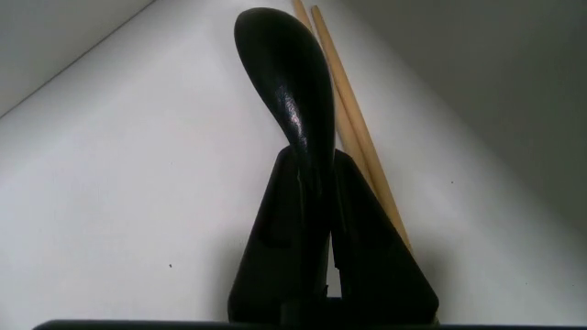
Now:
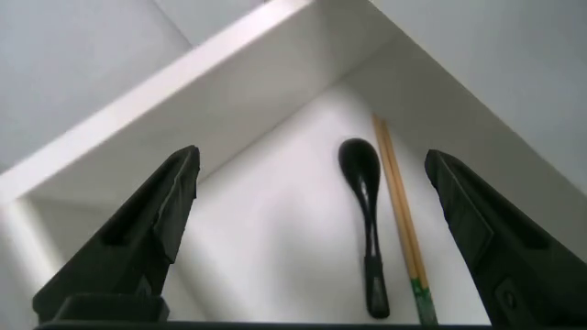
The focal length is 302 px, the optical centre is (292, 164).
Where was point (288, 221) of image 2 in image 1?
[160, 214]
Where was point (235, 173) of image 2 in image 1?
[39, 127]
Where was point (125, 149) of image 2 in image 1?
out of view
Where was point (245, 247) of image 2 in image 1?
[72, 277]
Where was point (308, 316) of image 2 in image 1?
out of view
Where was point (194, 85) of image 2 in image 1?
out of view
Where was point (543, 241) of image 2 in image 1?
on the gripper
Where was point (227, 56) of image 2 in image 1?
out of view
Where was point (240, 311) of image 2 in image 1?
out of view
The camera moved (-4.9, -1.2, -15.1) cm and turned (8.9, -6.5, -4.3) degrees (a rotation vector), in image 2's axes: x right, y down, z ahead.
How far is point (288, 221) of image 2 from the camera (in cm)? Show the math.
Same point in image 1: (160, 214)
Lens distortion: small
With the camera's turn undone = (160, 214) rotated by (-8.9, 6.5, 4.3) degrees = (190, 252)
Disparity in x = 190 - 288 = -98 px
Pixels from centre = 190 - 292 = -102 px
Depth = (focal length · move right - pixels from centre · move ahead) / disparity = (302 · (-4.9) - (-102) · (-15.1)) / (-98) = (-1479.8 - 1540.2) / (-98) = -3020 / (-98) = 30.8 cm
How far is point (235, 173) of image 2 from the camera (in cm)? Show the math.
Same point in image 1: (39, 127)
Lens distortion: small
With the camera's turn undone = (39, 127) rotated by (-8.9, 6.5, 4.3) degrees = (96, 159)
Disparity in x = 96 - 235 = -139 px
Pixels from centre = 96 - 292 = -196 px
Depth = (focal length · move right - pixels from centre · move ahead) / disparity = (302 · (-4.9) - (-196) · (-15.1)) / (-139) = (-1479.8 - 2959.6) / (-139) = -4439.4 / (-139) = 31.9 cm
